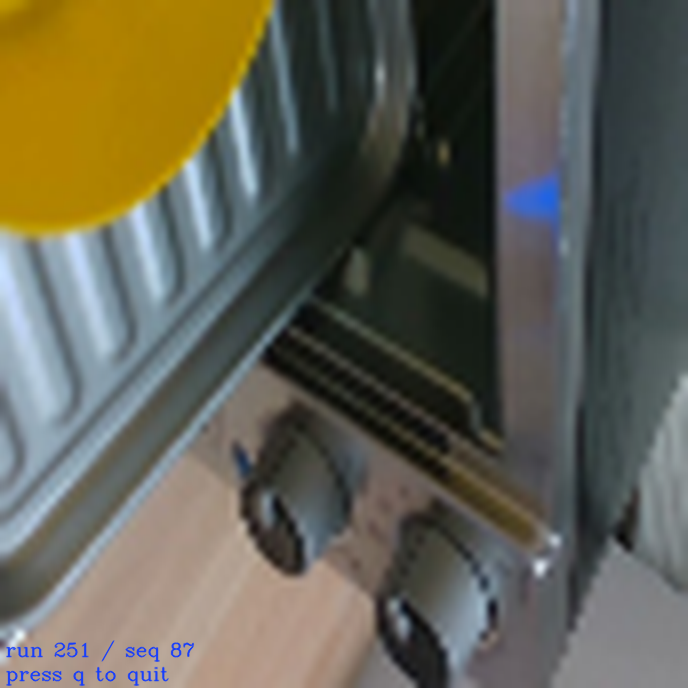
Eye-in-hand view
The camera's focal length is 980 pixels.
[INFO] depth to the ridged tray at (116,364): 0.292 m
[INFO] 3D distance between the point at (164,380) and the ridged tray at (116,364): 0.020 m
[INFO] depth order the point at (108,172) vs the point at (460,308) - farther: the point at (460,308)
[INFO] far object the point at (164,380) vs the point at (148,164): the point at (164,380)
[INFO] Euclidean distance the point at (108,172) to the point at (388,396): 0.127 m
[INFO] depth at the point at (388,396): 0.321 m
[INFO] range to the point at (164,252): 0.296 m
